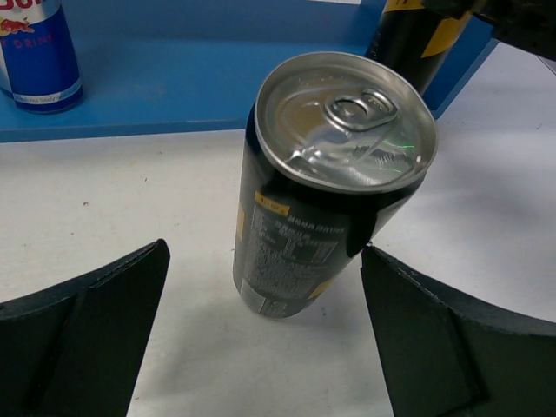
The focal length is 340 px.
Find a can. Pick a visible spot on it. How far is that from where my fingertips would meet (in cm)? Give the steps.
Where the fingertips would meet: at (263, 251), depth: about 14.9 cm
Can: at (340, 149), depth: about 9.1 cm
Forward = object depth - fingertip depth = 9.1 - 14.9 = -5.8 cm
Right of the fingertips: about 2.3 cm
Down from the fingertips: about -3.4 cm
Distance = sqrt(forward^2 + right^2 + down^2) = sqrt((-5.8)^2 + 2.3^2 + (-3.4)^2) = 7.1 cm
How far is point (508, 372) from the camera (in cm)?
5.5
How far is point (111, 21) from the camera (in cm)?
31.3
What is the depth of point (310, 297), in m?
0.166
